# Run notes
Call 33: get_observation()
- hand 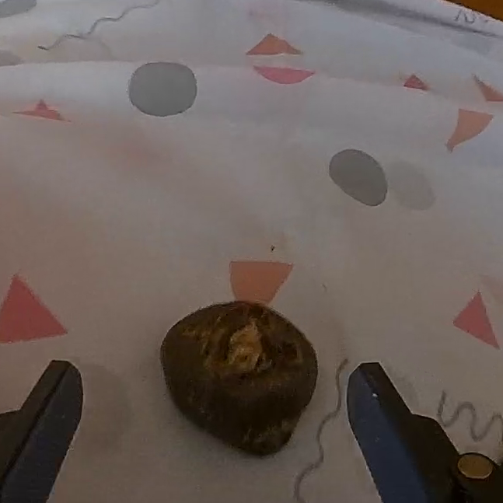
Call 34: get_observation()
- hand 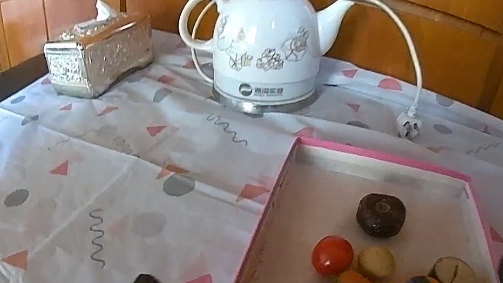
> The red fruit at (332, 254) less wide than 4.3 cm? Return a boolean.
true
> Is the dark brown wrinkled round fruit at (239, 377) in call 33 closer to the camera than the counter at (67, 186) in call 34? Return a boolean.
true
